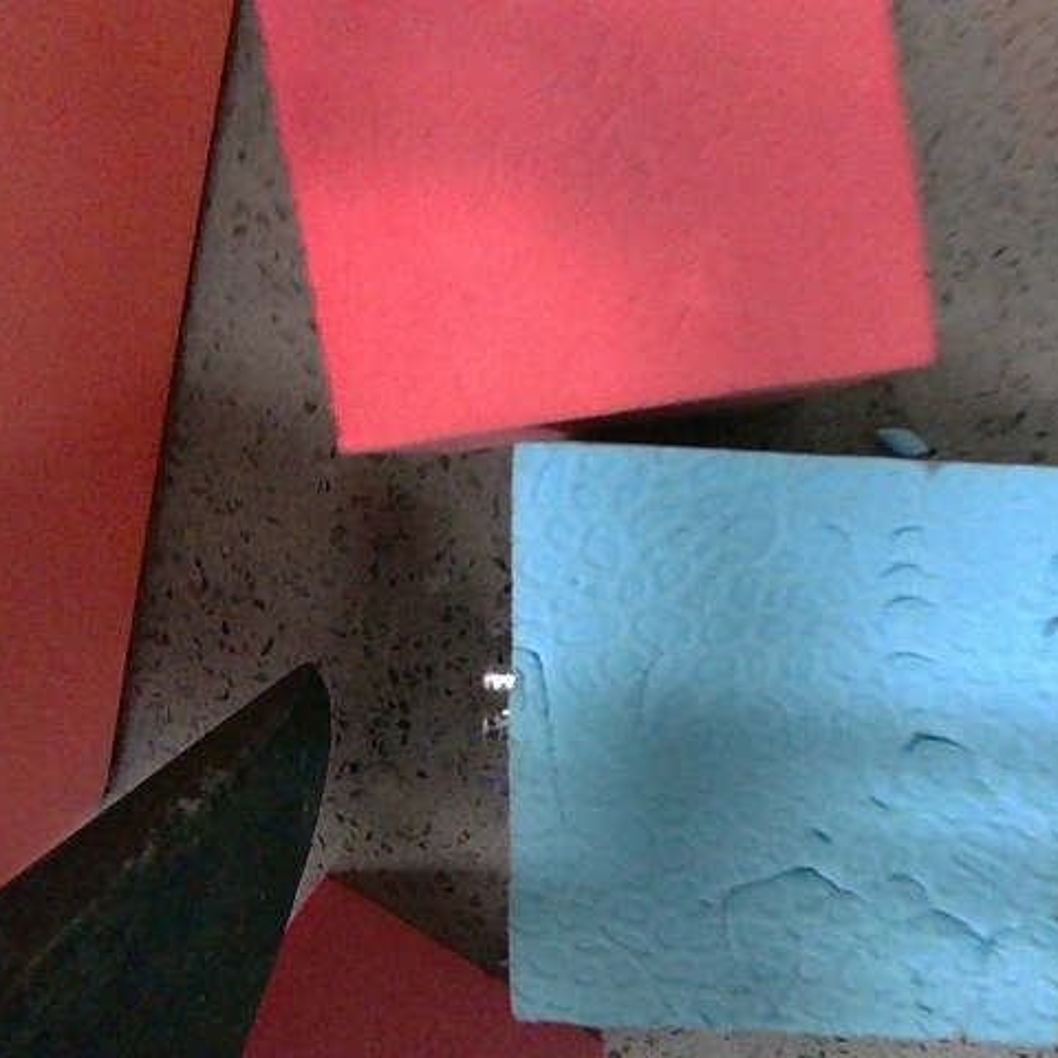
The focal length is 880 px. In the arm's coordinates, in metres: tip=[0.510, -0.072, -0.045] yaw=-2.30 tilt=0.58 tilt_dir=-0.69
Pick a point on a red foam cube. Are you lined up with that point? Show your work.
Red foam cube: at (578, 210)
Where the gripper would land: (698, 701)
Gap right in the image ≈ -0.014 m
Gap up in the image ≈ 0.046 m
Image right, in the arm's axes = (cos(yaw), sin(yaw)) = (cos(-2.30), sin(-2.30)) = (-0.666, -0.746)
Image up, in the arm's axes = (-sin(yaw), cos(yaw)) = (0.746, -0.666)
Move = gap right × image right + gap up × image up = -0.014 × (-0.666, -0.746) + 0.046 × (0.746, -0.666) = (0.044, -0.020) m
New position = tip + move = (0.510, -0.072) + (0.044, -0.020) = (0.554, -0.092) m
Distance to move = √(0.044² + (-0.020)²) = 0.048 m
Lined up (within 0.02 m)? 0.048 ≥ 0.02, so no
